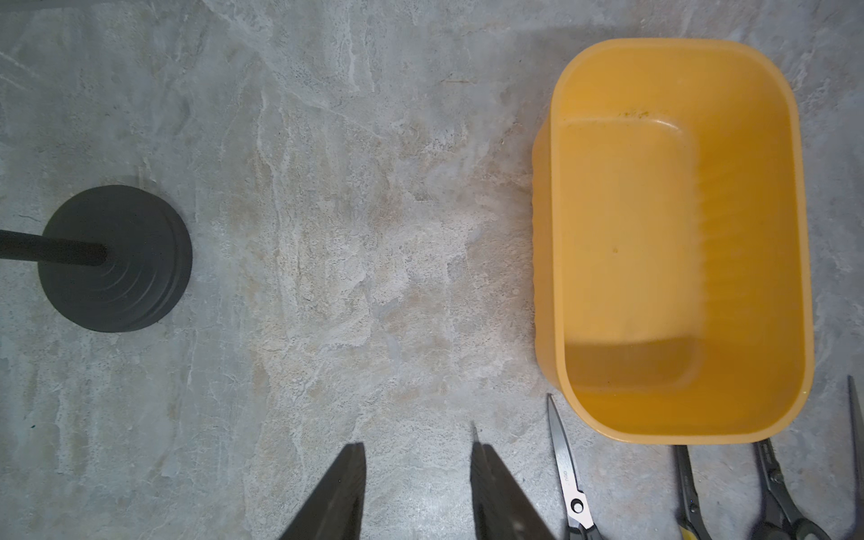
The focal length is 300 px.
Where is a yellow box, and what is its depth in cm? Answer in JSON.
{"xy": [673, 319], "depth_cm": 24.8}
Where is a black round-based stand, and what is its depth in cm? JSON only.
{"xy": [112, 250], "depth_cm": 22.7}
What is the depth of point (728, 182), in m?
0.234
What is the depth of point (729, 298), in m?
0.232
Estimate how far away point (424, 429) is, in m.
0.243
